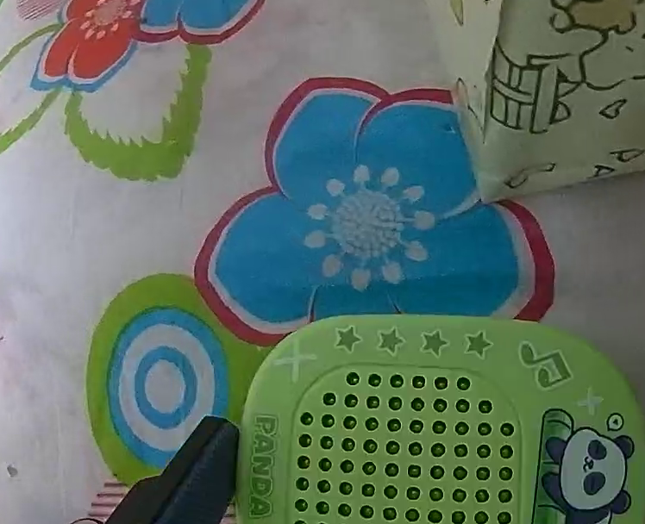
The spot at (64, 64) sits eighteen centimetres from the camera.
The spot at (158, 264) is at a depth of fourteen centimetres.
From where the picture was taken, the spot at (182, 508) is about nine centimetres away.
From the viewpoint of this photo, the spot at (318, 188) is fourteen centimetres away.
